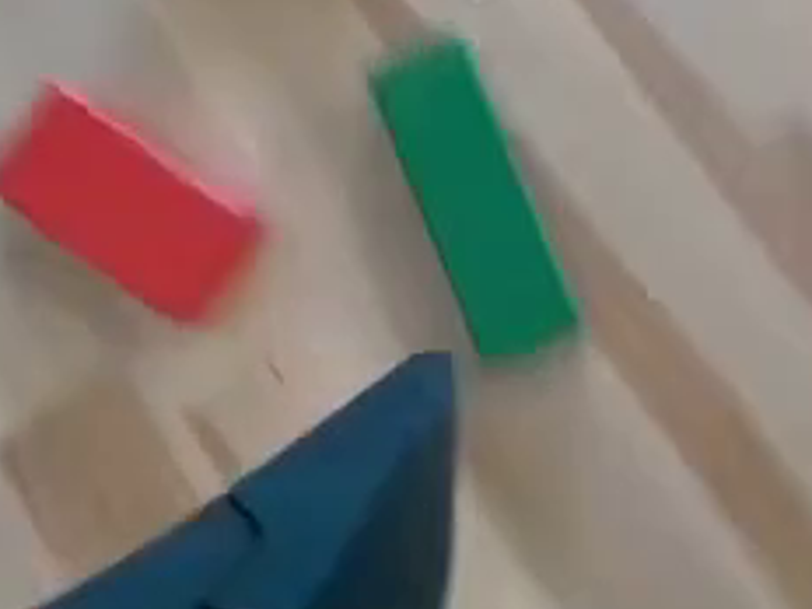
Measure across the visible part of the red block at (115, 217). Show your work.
True span ~ 3.0 cm
Edges: (88, 259), (160, 151)
Apparent span = sqrt((160 - 88)**2 + (259 - 151)**2) = 130 px
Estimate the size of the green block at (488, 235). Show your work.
True span ~ 7.5 cm
Edges: (413, 53), (535, 348)
Apparent span = sqrt((535 - 413)**2 + (348 - 53)**2) = 319 px
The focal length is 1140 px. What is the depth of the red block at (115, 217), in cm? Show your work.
Distance from the camera = focal length * true span / apparent span = 1140 * 3.0 / 130 = 26.3 cm
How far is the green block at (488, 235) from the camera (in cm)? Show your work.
Distance from the camera = focal length * true span / apparent span = 1140 * 7.5 / 319 = 26.8 cm
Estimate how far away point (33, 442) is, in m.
0.274
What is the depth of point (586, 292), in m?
0.270
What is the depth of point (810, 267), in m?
0.266
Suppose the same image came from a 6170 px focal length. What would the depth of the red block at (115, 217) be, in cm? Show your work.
Distance from the camera = focal length * true span / apparent span = 6170 * 3.0 / 130 = 142.4 cm
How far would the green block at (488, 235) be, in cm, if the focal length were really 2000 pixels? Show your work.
Distance from the camera = focal length * true span / apparent span = 2000 * 7.5 / 319 = 47.0 cm
